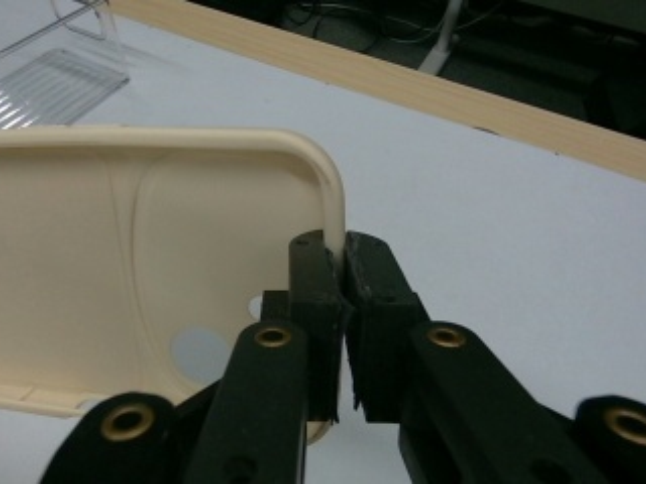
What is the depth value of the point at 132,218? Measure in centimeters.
Around 12.0 centimeters.

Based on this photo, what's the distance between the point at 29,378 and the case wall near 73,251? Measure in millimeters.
Roughly 58 millimeters.

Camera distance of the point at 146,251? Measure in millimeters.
The point at 146,251 sits about 125 millimeters away.

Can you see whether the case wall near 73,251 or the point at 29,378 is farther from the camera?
That would be the point at 29,378.

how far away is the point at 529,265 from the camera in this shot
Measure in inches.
Approximately 11.6 inches.

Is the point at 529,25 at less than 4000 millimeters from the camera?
Yes

